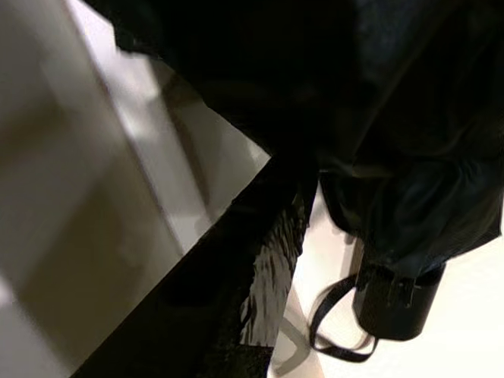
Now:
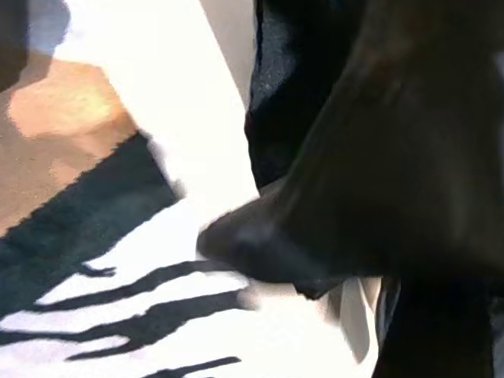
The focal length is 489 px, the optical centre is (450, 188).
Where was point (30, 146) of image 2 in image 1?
out of view
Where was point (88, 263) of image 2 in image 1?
out of view
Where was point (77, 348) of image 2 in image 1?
out of view
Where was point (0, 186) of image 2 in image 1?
out of view
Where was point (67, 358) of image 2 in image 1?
out of view
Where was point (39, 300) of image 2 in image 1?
out of view
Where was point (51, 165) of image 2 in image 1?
out of view
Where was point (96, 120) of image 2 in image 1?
out of view
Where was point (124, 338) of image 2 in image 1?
out of view
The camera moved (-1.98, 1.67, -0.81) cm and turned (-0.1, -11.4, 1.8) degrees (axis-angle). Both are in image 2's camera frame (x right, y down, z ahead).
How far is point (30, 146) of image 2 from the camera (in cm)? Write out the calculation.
Match in image 1: out of view, so can't triangulate
Depth by eye: about 53.9 cm
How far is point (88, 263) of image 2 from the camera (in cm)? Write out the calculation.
Match in image 1: out of view, so can't triangulate
Depth by eye: about 62.2 cm
